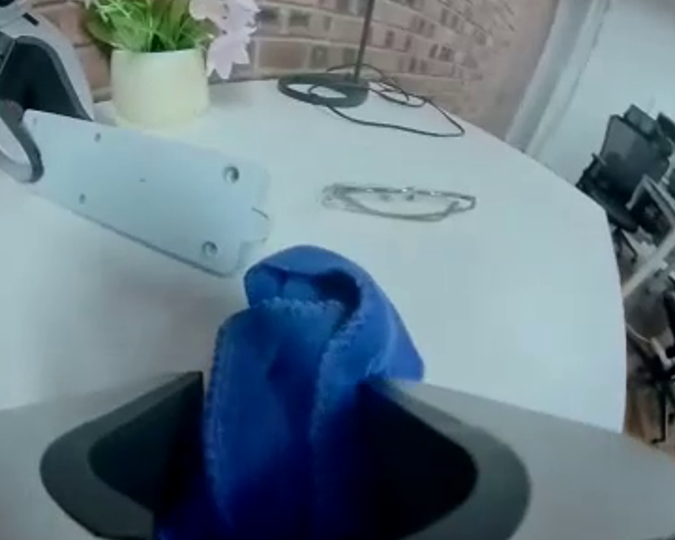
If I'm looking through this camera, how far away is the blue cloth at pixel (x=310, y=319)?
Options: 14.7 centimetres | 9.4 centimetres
9.4 centimetres
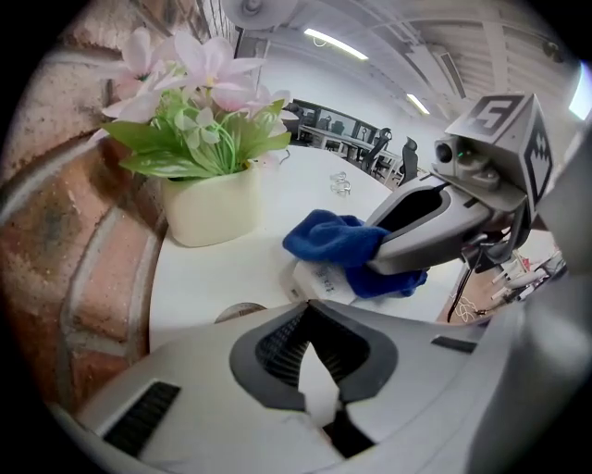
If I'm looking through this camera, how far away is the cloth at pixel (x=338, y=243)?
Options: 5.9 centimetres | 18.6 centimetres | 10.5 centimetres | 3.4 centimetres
10.5 centimetres
